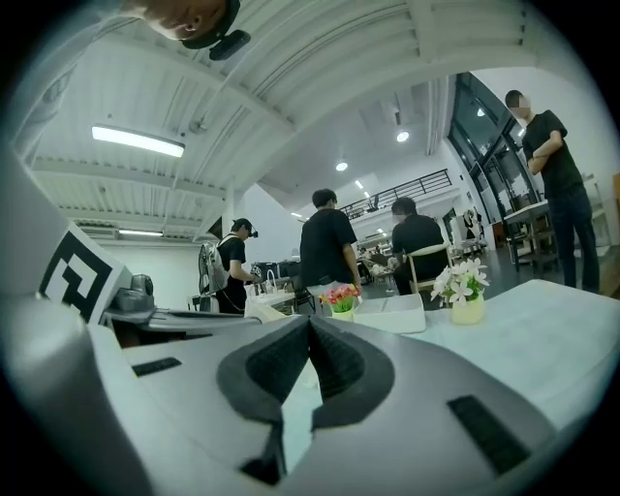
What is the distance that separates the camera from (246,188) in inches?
94.87

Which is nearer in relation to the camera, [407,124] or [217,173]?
[217,173]

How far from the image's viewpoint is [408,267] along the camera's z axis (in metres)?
1.289

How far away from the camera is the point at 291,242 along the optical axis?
14.899 ft

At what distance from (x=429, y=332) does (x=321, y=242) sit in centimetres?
83.0

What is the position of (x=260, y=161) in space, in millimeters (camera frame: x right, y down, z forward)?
(-711, -1240, 1923)

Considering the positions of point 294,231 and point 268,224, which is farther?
point 294,231

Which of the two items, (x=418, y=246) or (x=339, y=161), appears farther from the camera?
(x=339, y=161)

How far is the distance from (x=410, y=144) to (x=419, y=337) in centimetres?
783.7

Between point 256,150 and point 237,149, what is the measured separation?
278mm

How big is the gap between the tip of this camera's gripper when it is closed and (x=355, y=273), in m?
0.999

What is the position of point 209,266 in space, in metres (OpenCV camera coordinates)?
(-0.794, 0.173, 1.042)

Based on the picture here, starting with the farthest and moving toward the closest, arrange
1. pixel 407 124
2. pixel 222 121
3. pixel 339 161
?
pixel 339 161 → pixel 407 124 → pixel 222 121

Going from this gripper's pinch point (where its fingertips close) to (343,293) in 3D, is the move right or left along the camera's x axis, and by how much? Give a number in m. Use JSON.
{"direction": "right", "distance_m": 0.154}

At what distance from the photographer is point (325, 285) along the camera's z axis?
1000 mm

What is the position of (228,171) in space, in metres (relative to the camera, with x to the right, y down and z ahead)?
(-1.387, -1.272, 2.189)

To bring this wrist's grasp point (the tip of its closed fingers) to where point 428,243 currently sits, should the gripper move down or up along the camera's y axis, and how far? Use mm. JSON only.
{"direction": "up", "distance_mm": 69}

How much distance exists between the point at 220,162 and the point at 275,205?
254.4 cm

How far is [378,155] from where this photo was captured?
588.4 centimetres

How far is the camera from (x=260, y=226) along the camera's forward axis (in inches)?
142.54

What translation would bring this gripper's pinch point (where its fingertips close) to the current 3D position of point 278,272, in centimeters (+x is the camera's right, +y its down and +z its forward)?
(-63.2, 53.0, 294.8)

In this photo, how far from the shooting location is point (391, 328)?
0.424 meters

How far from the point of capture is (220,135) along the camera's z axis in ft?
4.799

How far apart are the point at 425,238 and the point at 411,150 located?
6.891 meters

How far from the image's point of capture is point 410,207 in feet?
4.033

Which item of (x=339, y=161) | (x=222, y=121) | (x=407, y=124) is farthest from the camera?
(x=339, y=161)

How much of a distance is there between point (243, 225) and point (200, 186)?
70.61 inches
